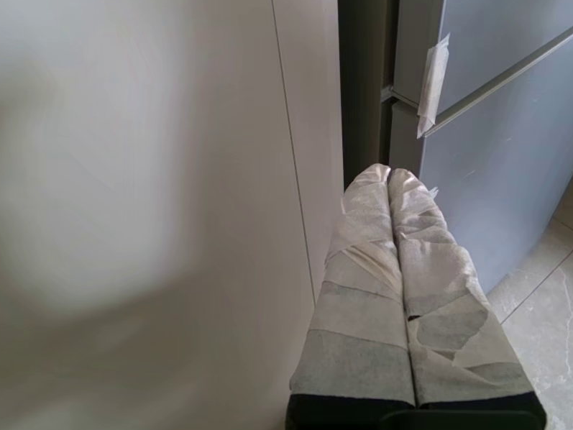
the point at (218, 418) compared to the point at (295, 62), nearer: the point at (295, 62)
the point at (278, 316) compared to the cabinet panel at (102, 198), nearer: the cabinet panel at (102, 198)
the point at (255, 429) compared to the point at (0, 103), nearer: the point at (0, 103)
